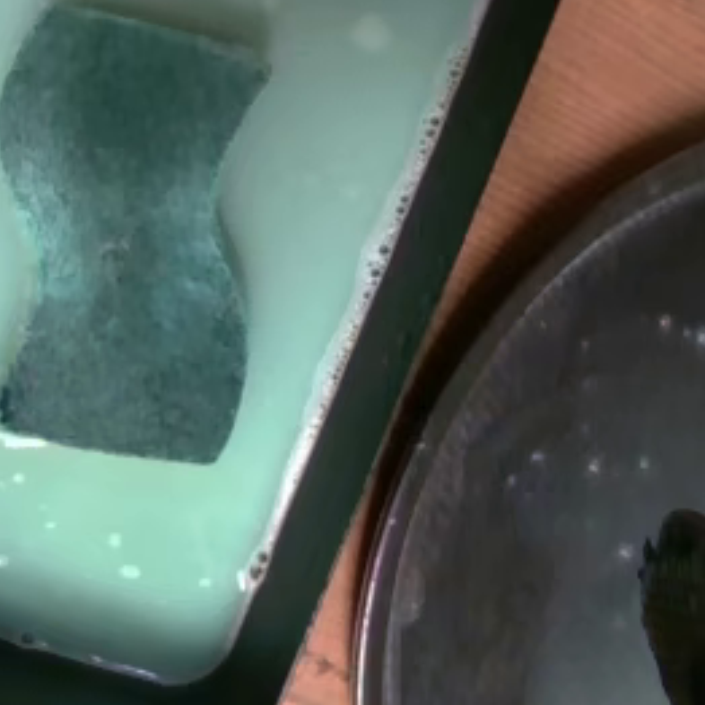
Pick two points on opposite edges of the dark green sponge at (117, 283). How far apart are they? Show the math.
True size ~ 11.1 cm
Edge pixels: (105, 450), (136, 23)
Size in the image = sqrt((136 - 105)**2 + (450 - 23)**2) = 428 px
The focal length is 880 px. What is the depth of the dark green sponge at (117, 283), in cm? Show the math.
Depth = focal length * true size / size in the image = 880 * 11.1 / 428 = 22.8 cm
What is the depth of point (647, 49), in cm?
29.7
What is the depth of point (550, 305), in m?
0.28
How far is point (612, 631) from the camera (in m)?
0.30
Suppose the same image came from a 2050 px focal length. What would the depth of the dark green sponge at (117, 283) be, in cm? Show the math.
Depth = focal length * true size / size in the image = 2050 * 11.1 / 428 = 53.2 cm
